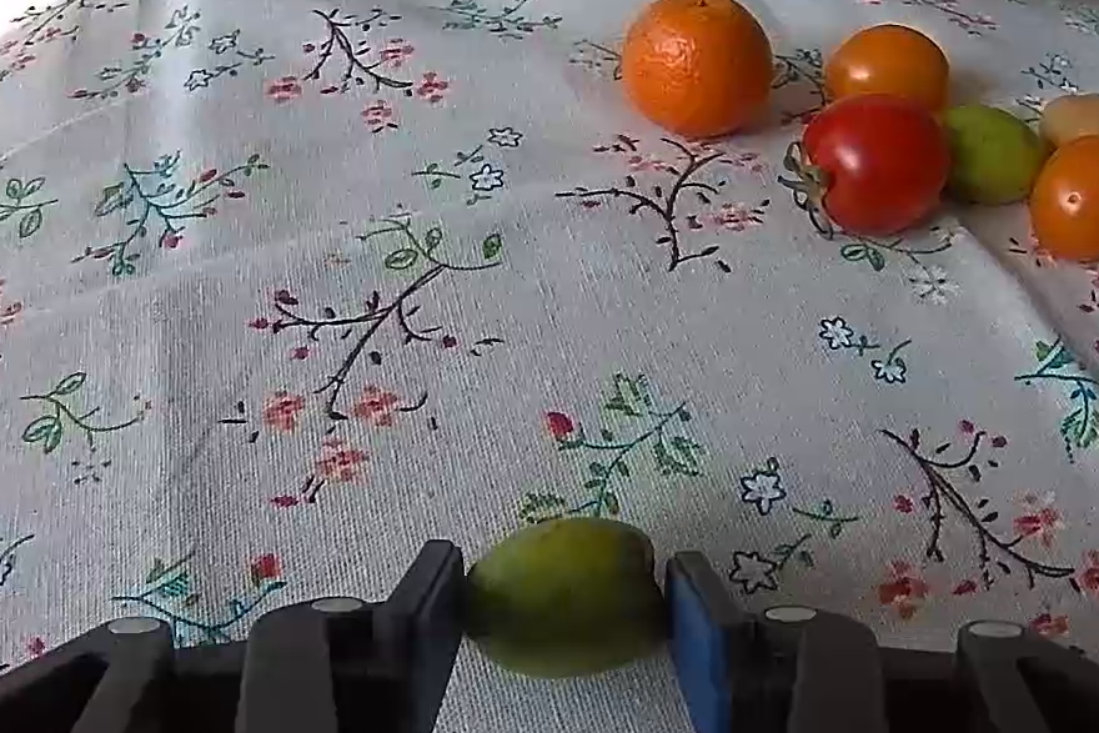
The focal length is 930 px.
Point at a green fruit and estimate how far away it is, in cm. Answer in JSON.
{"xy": [565, 596], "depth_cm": 14.3}
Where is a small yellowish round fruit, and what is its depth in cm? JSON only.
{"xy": [1072, 118], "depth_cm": 23.1}
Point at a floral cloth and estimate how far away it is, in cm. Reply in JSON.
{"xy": [184, 252], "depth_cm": 22.4}
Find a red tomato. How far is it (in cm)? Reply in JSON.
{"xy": [877, 151], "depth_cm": 21.0}
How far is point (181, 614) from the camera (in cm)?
16.3
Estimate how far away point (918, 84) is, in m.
0.242
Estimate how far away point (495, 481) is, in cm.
18.4
